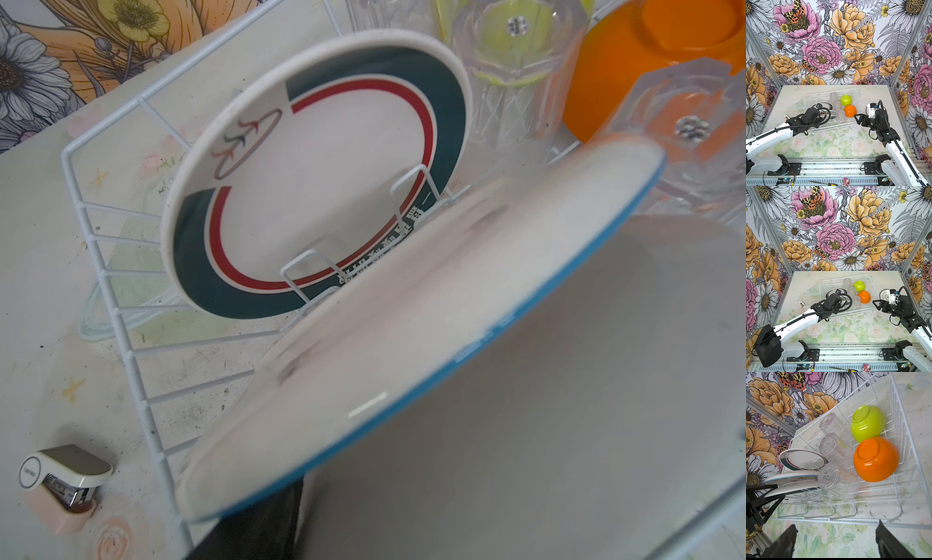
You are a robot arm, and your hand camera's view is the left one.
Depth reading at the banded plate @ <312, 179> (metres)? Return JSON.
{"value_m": 0.161}
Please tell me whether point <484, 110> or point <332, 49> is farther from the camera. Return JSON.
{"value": "point <484, 110>"}
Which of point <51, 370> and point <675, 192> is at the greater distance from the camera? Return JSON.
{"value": "point <51, 370>"}
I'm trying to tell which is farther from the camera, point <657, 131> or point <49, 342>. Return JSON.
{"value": "point <49, 342>"}
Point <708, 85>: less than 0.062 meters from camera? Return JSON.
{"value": false}
